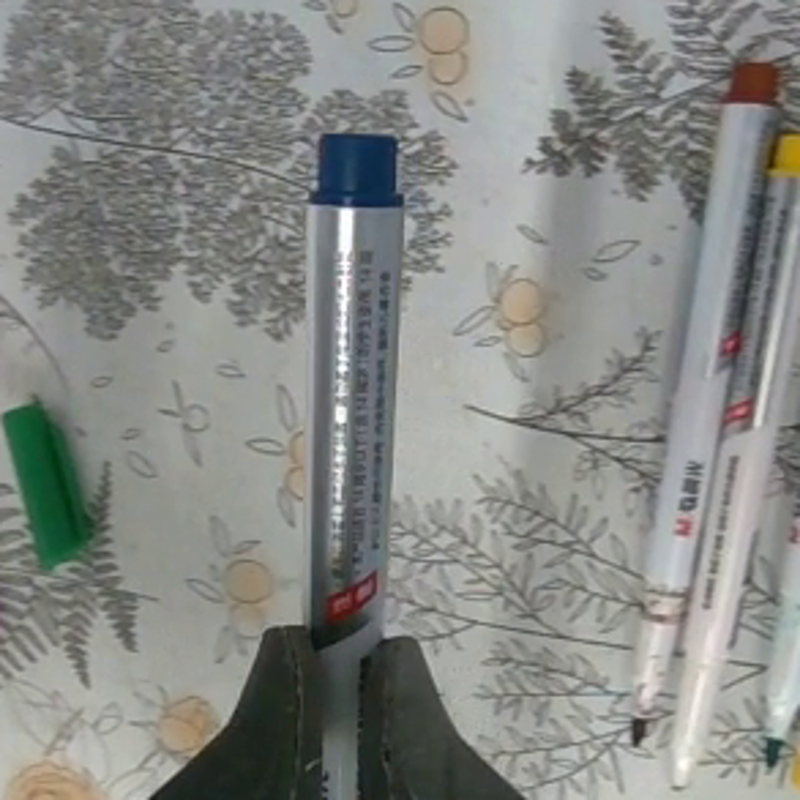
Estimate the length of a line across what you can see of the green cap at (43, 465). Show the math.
Physical span ≈ 4.0 cm
Opposite edges: (28, 404), (68, 557)
Apparent span = √((68 - 28)² + (557 - 404)²) = 158 px
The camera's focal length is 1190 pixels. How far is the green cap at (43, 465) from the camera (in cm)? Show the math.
Distance from the camera = focal length × physical span / apparent span = 1190 × 4.0 / 158 = 30.1 cm
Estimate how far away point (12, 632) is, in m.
0.323
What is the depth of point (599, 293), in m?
0.242
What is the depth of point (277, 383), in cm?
27.7
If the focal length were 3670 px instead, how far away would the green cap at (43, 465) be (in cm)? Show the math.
Distance from the camera = focal length × physical span / apparent span = 3670 × 4.0 / 158 = 92.9 cm
